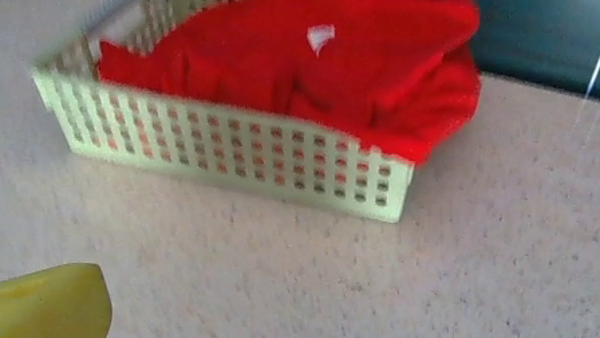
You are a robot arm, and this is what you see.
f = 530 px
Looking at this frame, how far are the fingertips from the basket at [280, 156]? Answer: Something like 27.2 cm.
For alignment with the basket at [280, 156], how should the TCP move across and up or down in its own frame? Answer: The alignment correction needed for the basket at [280, 156] in gripper coordinates is 5.6 cm to the left and 12.5 cm down.
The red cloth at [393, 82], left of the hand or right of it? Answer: Pretty sure it's right.
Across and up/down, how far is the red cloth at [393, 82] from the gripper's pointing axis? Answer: You'd move 2.1 cm to the right and 7.7 cm down.
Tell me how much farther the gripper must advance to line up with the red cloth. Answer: 25.3 cm ahead.
